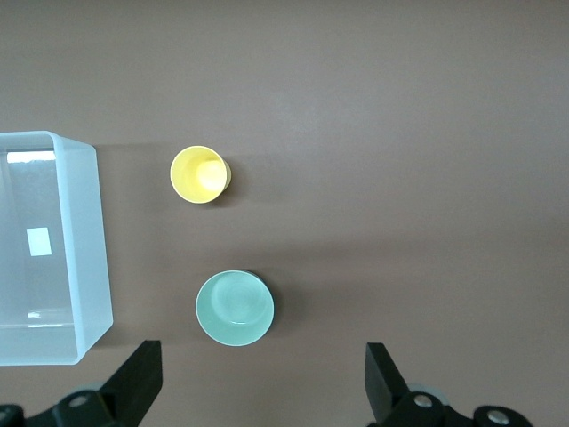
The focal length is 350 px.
1. After exchanging the two side halves of this picture, would the right half contain the cup?
yes
2. If the gripper moved right, as seen from its wrist camera, would that carry it toward the cup?
no
